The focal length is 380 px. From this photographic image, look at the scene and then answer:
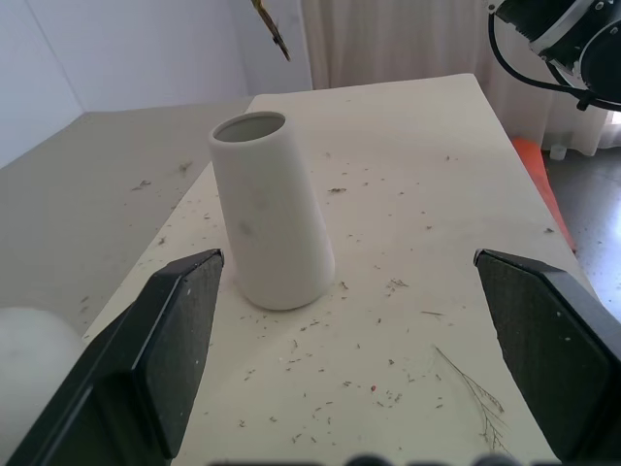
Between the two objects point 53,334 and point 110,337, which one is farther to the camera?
point 53,334

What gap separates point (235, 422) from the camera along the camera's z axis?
229 mm

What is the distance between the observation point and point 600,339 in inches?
2.44

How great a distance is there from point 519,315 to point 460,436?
15.5cm

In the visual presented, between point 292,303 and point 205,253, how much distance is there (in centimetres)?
19.5

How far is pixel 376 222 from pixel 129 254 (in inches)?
9.84

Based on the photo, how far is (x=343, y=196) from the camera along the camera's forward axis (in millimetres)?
410

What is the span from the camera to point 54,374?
0.610 ft

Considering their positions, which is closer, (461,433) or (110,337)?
(110,337)

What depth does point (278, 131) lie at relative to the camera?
0.231m

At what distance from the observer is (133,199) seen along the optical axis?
48.1cm

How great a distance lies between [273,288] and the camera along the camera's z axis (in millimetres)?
281

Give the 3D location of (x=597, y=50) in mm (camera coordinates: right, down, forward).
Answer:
(212, -137, 279)

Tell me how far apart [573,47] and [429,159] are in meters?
0.175

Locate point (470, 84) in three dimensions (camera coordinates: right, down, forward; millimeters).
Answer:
(263, -249, 626)

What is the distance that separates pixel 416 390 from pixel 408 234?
0.497 feet

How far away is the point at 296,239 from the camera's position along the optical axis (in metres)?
0.267

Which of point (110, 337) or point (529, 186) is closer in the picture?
point (110, 337)

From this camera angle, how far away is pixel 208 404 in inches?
9.49

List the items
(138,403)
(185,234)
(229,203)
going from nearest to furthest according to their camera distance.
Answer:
(138,403), (229,203), (185,234)

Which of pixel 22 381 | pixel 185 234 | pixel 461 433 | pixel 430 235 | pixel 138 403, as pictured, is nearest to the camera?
pixel 138 403

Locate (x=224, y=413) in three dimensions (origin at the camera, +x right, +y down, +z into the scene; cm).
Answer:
(-5.3, 11.0, 23.5)

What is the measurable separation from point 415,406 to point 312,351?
0.074 meters
